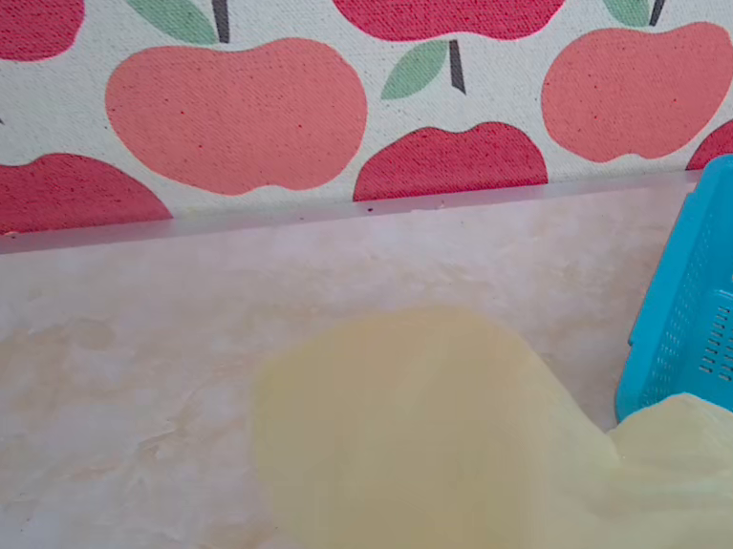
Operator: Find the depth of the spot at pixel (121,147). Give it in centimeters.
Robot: 57.3 cm from the camera.
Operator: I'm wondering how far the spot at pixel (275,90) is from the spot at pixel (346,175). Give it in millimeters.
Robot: Looks like 92 mm.
